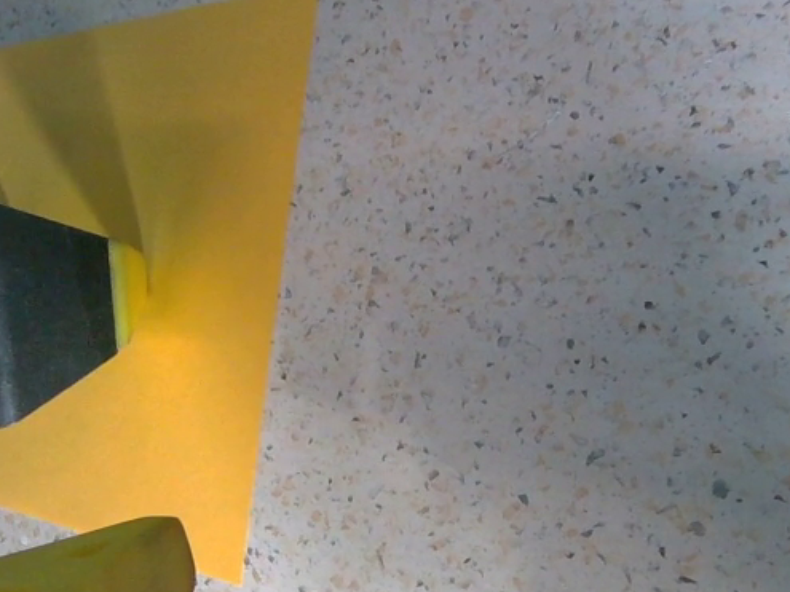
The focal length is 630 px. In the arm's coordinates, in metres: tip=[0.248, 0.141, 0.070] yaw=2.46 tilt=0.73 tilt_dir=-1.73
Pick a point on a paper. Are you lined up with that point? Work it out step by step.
Paper: at (146, 133)
Where the gripper would land, going straight down: (601, 499)
Offset right in the image ≈ -0.168 m
Offset up in the image ≈ 0.126 m
Image right, in the arm's axes = (cos(yaw), sin(yaw)) = (cos(2.46), sin(2.46)) = (-0.777, 0.630)
Image up, in the arm's axes = (-sin(yaw), cos(yaw)) = (-0.630, -0.777)
Move = offset right × image right + offset up × image up = -0.168 × (-0.777, 0.630) + 0.126 × (-0.630, -0.777) = (0.051, -0.204) m
Target = tip + move = (0.248, 0.141) + (0.051, -0.204) = (0.299, -0.063) m
Length of the move = √(0.051² + (-0.204)²) = 0.210 m
Lined up (within 0.02 m)? 0.210 ≥ 0.02, so no
